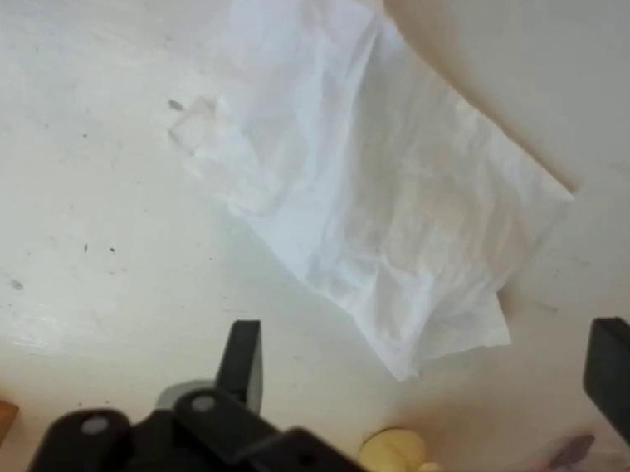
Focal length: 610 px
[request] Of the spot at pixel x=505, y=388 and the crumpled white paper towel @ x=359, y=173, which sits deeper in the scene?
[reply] The spot at pixel x=505, y=388.
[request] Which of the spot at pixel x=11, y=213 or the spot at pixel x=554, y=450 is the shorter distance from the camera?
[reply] The spot at pixel x=11, y=213.
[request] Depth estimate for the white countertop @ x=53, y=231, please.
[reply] 25.1 centimetres.
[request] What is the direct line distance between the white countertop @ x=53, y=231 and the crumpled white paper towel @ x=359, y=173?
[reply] 12.8 centimetres.
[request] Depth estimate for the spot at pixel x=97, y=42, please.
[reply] 21.7 centimetres.
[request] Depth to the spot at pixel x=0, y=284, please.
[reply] 25.9 centimetres.
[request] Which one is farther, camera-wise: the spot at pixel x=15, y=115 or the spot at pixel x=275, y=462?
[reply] The spot at pixel x=15, y=115.
